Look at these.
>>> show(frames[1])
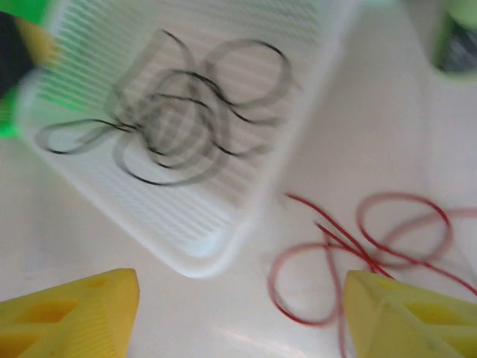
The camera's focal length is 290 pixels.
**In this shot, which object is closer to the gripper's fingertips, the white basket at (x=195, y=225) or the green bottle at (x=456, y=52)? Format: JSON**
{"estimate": "white basket"}

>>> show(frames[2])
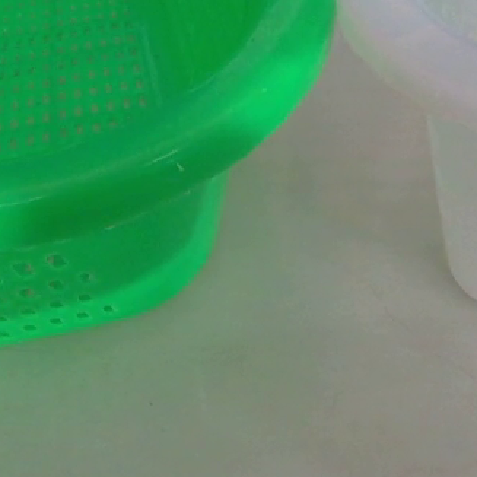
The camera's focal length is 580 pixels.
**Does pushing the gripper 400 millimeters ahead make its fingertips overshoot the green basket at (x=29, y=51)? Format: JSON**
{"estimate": true}

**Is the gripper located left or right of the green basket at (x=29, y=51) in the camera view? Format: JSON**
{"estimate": "right"}

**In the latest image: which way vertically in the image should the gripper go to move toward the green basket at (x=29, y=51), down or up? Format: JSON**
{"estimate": "up"}

